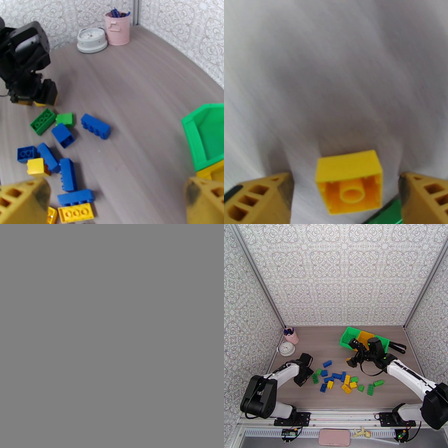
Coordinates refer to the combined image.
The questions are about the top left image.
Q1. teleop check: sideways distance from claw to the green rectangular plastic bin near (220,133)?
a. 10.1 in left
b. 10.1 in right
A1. b

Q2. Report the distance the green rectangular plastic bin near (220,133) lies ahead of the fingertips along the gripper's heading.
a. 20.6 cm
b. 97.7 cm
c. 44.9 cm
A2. a

